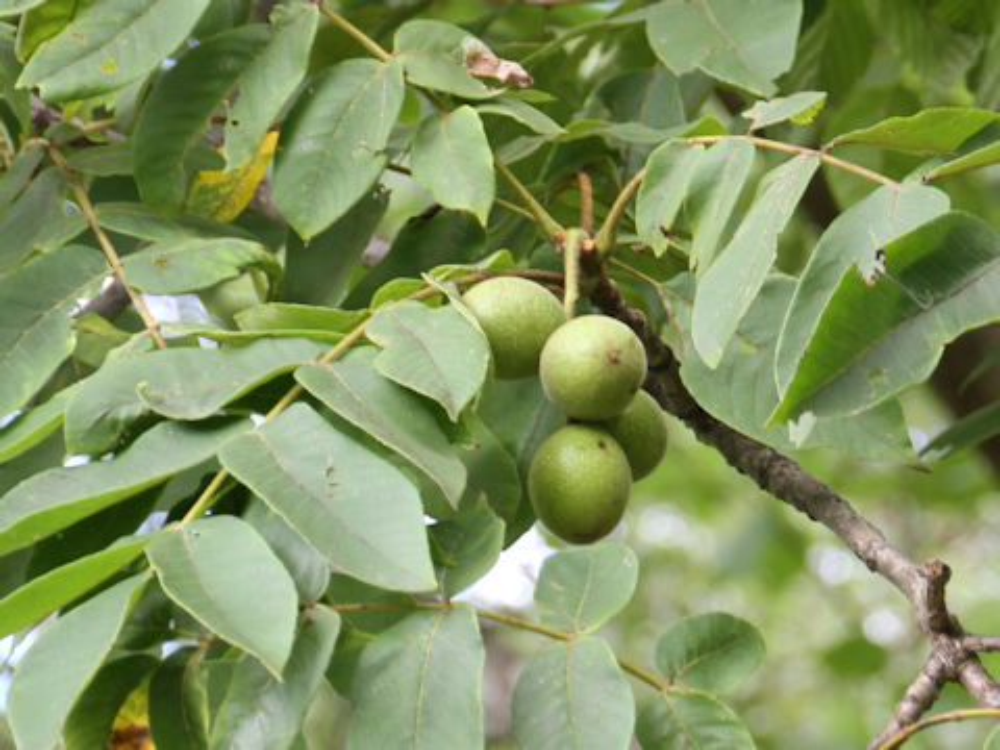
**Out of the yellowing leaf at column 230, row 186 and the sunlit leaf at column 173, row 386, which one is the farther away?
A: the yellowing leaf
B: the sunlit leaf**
A

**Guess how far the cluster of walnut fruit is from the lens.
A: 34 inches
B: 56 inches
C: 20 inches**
A

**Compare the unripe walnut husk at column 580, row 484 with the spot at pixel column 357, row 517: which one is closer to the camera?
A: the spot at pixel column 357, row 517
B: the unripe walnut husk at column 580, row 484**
A

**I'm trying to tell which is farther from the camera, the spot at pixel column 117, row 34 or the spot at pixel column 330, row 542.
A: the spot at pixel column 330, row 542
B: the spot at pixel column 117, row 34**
B

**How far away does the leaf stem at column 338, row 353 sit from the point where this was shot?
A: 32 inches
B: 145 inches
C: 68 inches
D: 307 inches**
A

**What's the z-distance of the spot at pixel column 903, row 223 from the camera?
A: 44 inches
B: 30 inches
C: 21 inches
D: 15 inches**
B

